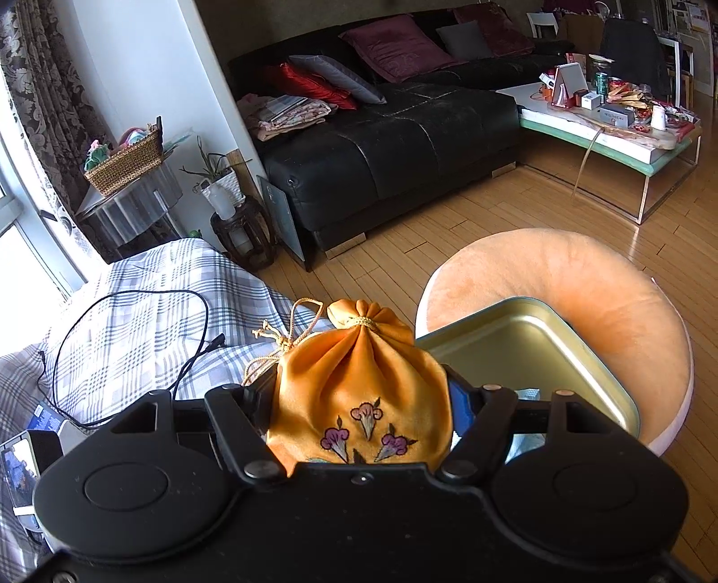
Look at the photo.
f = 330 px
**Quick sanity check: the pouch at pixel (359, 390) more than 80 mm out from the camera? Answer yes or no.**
Yes.

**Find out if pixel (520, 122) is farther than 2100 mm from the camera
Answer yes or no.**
No.

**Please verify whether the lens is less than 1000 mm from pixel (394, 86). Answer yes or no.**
No.

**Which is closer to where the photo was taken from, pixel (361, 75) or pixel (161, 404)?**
Pixel (161, 404).

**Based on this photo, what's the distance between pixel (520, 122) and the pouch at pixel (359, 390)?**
Around 1436 mm.

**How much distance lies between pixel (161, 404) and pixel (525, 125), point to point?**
Around 1470 mm.

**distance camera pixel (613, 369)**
Around 260 mm.

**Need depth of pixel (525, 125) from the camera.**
Around 1132 mm.

